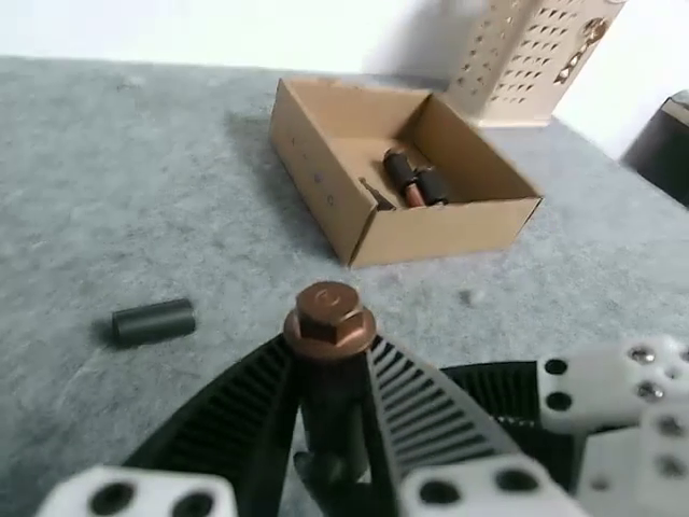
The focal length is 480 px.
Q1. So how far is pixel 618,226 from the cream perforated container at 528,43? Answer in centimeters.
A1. Looks like 20 centimetres.

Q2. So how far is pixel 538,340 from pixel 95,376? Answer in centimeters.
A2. Looks like 25 centimetres.

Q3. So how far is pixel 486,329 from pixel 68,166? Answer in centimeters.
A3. Looks like 28 centimetres.

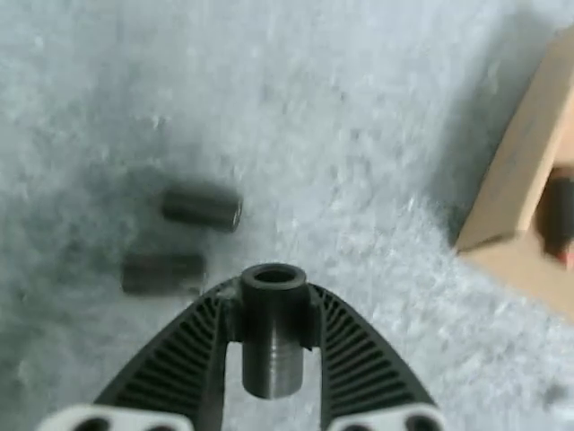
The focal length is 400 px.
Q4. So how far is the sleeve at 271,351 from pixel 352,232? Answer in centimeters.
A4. Looks like 10 centimetres.

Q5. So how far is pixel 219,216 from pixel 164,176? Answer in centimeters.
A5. Looks like 4 centimetres.

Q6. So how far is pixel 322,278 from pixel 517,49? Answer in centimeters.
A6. Looks like 19 centimetres.

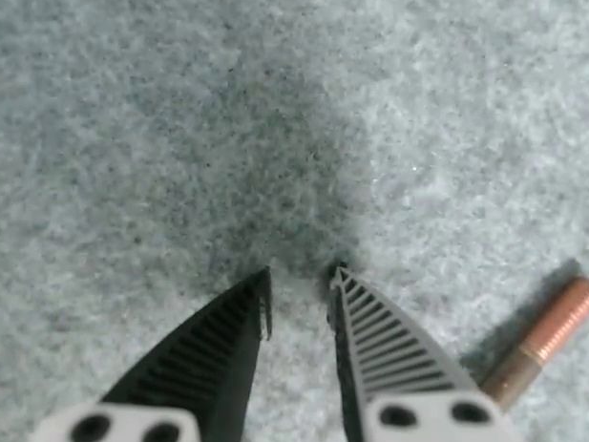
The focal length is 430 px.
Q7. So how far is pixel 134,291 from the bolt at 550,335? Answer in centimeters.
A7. Looks like 12 centimetres.

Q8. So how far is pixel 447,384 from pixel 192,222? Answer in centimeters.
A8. Looks like 8 centimetres.

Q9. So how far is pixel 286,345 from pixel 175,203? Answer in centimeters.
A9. Looks like 5 centimetres.

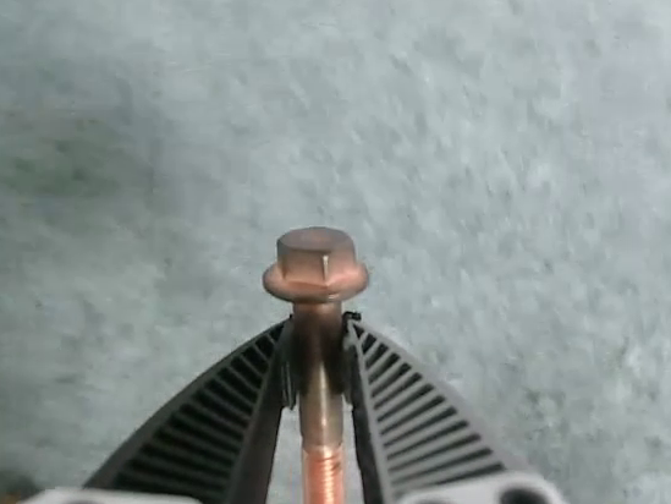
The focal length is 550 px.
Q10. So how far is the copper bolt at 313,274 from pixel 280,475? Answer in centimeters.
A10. Looks like 13 centimetres.

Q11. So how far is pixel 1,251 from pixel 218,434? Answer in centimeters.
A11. Looks like 18 centimetres.

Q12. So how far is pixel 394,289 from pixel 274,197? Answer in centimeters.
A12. Looks like 6 centimetres.

